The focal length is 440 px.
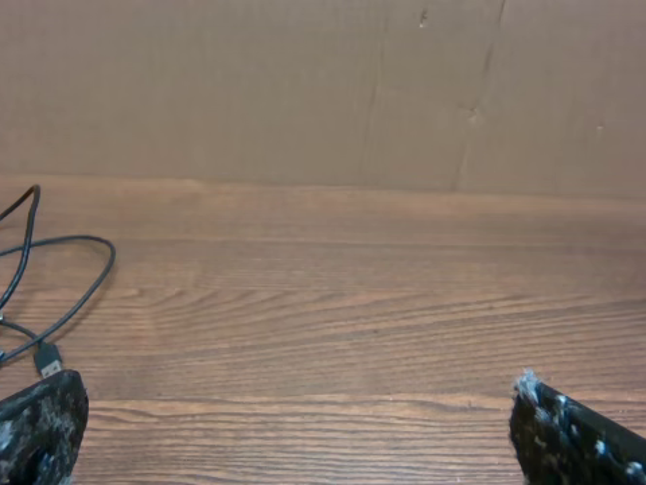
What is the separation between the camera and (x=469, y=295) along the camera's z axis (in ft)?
1.402

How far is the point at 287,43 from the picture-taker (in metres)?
0.528

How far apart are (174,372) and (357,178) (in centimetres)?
39.9

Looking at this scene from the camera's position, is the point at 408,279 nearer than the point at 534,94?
Yes

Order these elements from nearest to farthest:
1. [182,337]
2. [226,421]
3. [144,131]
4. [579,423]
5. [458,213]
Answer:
[579,423] → [226,421] → [182,337] → [144,131] → [458,213]

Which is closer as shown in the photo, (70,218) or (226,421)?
(226,421)

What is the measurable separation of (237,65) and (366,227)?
0.253m

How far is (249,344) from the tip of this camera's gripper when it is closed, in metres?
0.253

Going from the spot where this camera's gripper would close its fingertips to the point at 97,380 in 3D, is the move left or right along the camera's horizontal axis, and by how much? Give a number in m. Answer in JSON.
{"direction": "left", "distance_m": 0.149}

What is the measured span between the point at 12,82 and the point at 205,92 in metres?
0.228

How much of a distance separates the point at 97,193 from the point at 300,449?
420mm

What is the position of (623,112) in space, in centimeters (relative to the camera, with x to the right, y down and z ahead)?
(42.5, -18.4, 63.1)

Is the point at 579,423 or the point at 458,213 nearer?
the point at 579,423

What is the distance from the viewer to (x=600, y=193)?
68.9 centimetres

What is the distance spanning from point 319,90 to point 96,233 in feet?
1.045

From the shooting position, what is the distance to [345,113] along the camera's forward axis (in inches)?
22.77

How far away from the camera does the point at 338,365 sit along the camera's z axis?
32.9 centimetres

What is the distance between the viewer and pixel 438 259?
479mm

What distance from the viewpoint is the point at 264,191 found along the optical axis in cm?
58.2

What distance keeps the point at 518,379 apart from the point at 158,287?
30.7cm

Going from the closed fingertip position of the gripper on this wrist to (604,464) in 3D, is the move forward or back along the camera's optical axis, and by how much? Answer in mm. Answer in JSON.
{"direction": "back", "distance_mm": 27}

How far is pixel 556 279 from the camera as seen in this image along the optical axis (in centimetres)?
47.0

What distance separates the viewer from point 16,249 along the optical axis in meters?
0.410

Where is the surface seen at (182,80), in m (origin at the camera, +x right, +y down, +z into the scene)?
(-0.174, -0.200, 0.532)

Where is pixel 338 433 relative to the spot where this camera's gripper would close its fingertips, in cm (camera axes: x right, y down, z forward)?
(1.5, 8.8, 18.5)

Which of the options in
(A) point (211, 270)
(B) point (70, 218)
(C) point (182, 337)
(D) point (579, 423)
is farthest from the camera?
(B) point (70, 218)

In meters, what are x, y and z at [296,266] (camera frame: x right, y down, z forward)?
(-0.027, 0.024, 0.439)
